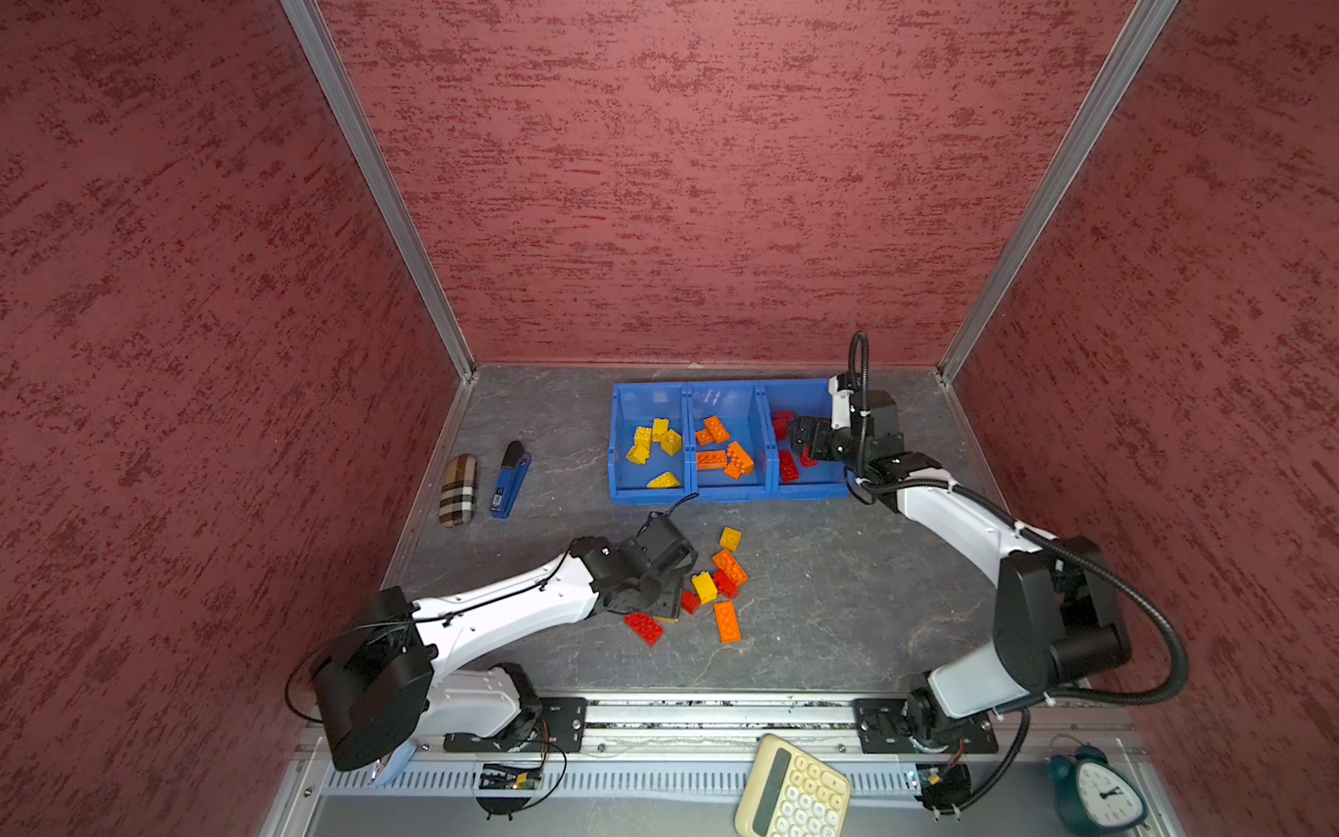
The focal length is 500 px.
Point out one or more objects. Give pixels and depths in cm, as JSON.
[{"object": "dark green alarm clock", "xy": [1094, 795], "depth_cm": 67.2}, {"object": "orange lego", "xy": [727, 616], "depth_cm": 85.7}, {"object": "cream calculator", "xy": [789, 790], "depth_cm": 69.2}, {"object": "plaid brown glasses case", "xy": [460, 476], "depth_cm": 100.1}]
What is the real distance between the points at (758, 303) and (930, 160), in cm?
40.8
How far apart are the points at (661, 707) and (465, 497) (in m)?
0.521
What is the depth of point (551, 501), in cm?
101.2
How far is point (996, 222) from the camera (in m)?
0.979
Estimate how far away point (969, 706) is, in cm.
60.3
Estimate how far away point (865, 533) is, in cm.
96.4
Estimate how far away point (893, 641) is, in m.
0.840
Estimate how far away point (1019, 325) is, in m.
1.020
